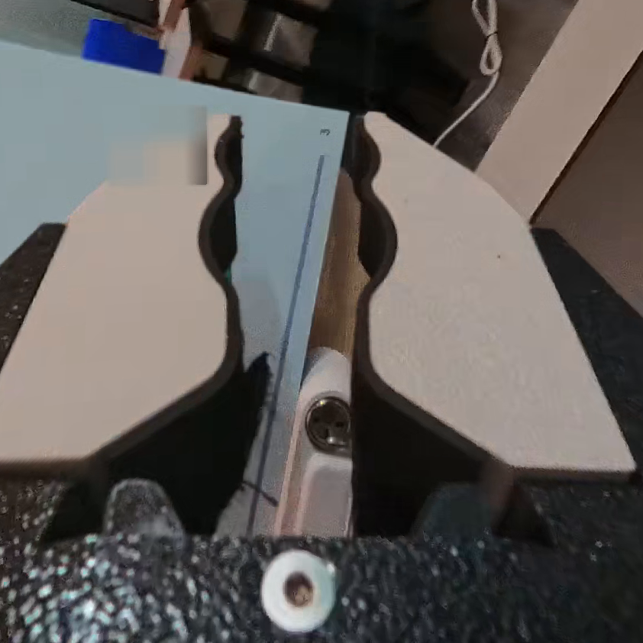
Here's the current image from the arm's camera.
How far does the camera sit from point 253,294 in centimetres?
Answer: 15.9 centimeters
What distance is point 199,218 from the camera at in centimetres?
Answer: 9.3 centimeters
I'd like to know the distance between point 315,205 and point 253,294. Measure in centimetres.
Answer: 2.8 centimeters
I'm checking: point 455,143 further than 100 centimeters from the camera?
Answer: yes
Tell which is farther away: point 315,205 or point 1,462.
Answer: point 315,205
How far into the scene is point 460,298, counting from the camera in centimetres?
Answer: 8.5 centimeters
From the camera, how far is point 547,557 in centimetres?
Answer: 6.0 centimeters
